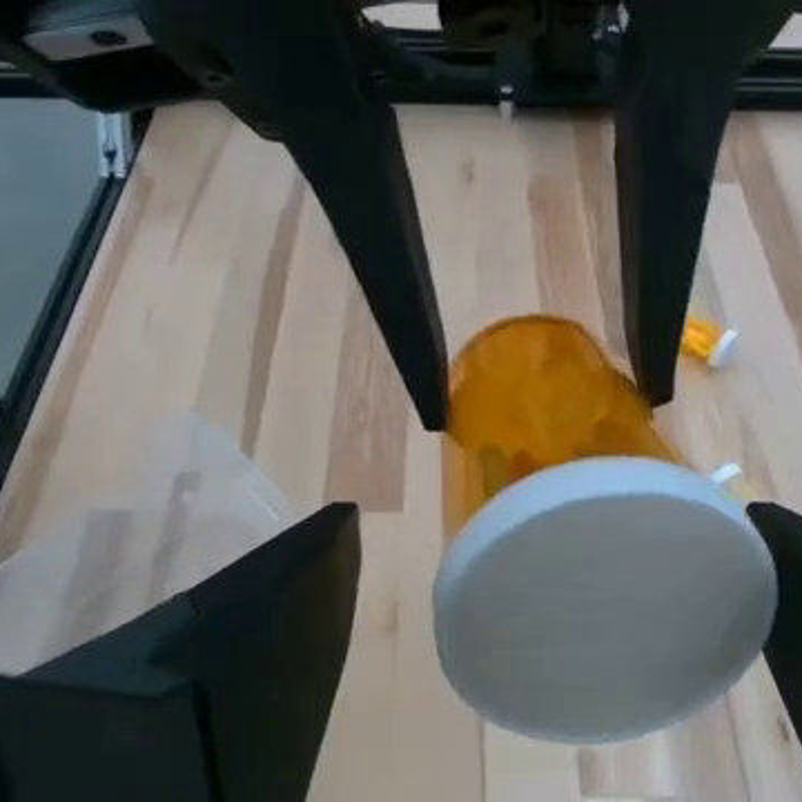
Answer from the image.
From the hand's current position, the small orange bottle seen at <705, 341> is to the right.
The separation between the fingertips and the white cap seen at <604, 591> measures 1.8 centimeters.
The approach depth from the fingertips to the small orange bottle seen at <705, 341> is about 37.0 centimeters.
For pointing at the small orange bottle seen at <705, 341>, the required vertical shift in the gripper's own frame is down.
